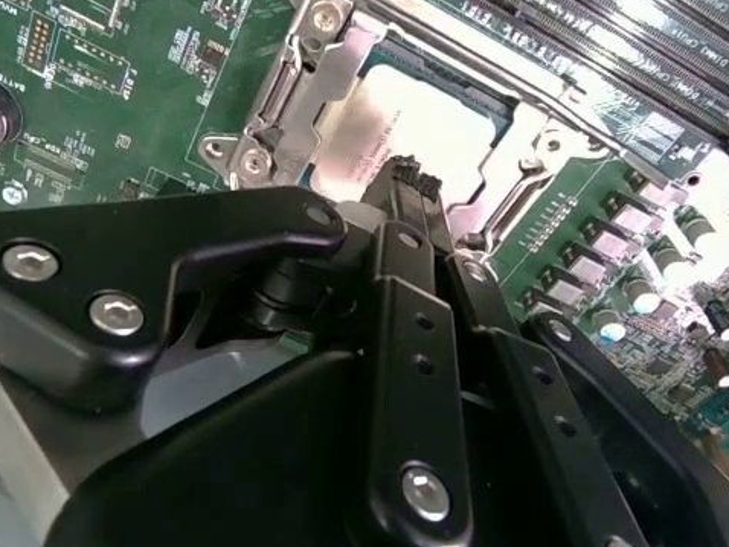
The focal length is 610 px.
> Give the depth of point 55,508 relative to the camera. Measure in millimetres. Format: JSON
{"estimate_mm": 66}
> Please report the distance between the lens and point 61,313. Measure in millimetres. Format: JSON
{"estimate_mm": 70}
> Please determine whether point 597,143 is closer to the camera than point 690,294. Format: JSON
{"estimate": true}
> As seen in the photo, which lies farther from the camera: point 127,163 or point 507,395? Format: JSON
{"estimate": "point 127,163"}
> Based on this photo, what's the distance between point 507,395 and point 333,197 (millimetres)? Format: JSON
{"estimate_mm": 96}
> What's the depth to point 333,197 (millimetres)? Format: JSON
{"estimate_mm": 174}
